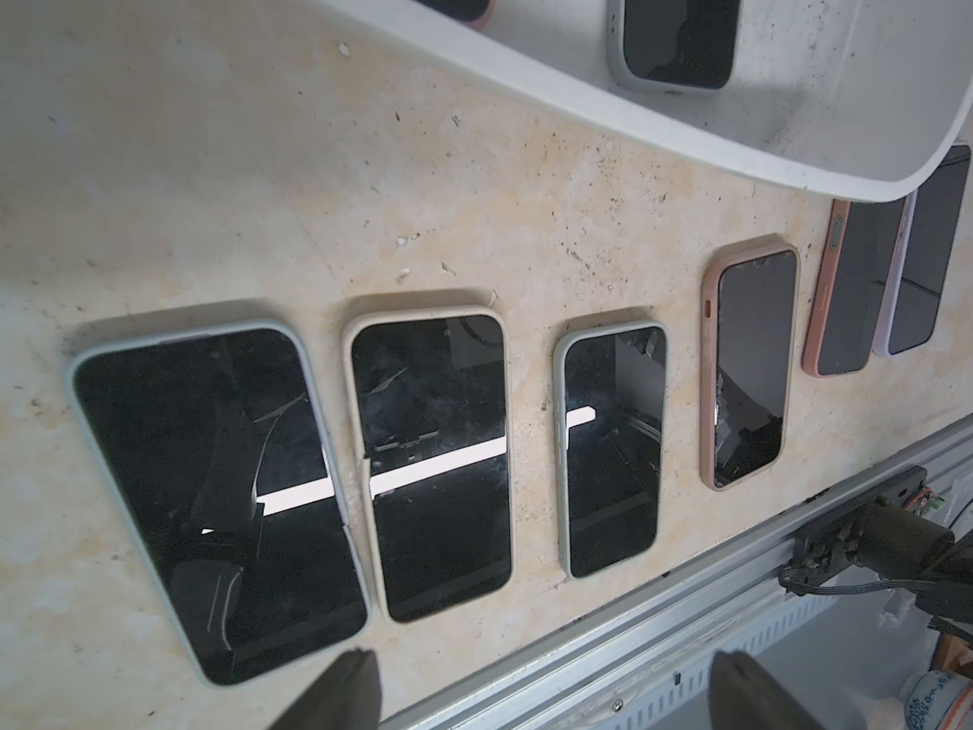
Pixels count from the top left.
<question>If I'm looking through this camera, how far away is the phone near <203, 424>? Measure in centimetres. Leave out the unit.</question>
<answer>17.2</answer>
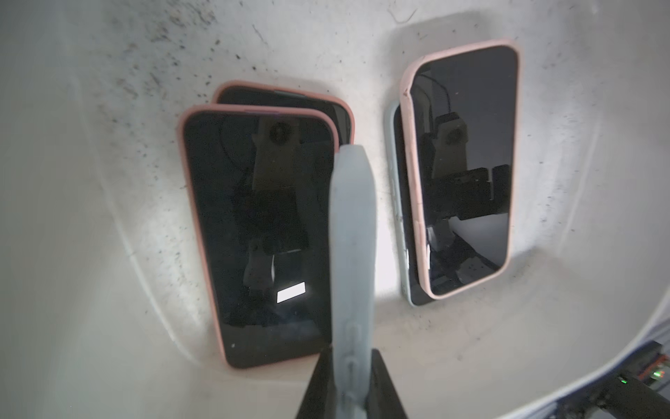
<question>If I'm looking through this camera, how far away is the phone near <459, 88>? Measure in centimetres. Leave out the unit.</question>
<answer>13.2</answer>
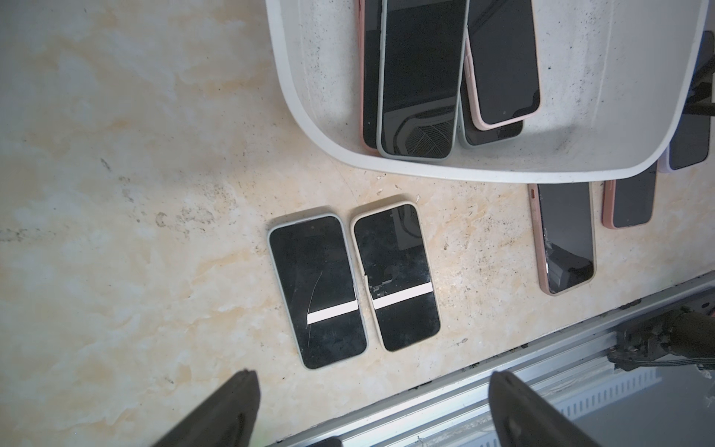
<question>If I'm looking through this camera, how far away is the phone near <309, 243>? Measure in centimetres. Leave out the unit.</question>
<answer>24.2</answer>
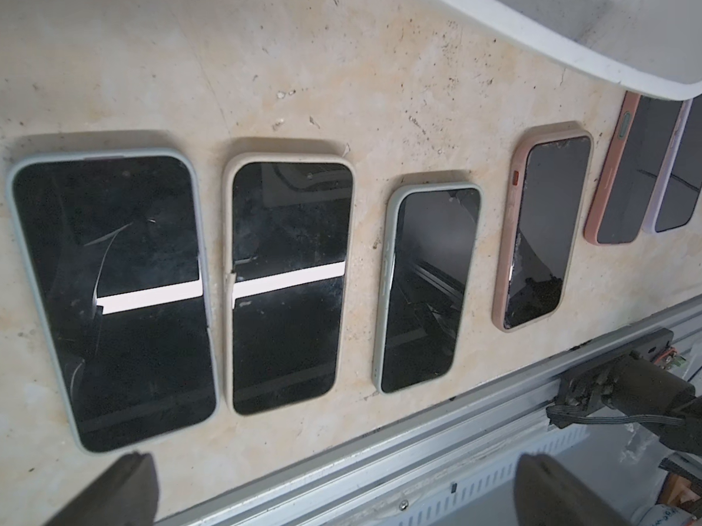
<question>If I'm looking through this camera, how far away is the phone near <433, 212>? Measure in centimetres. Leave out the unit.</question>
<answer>25.6</answer>
